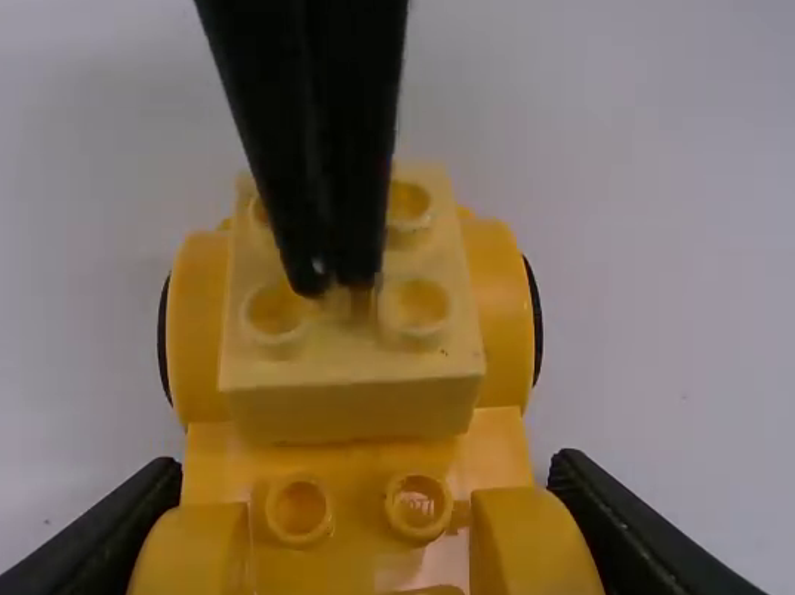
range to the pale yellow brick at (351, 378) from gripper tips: 1.4 inches
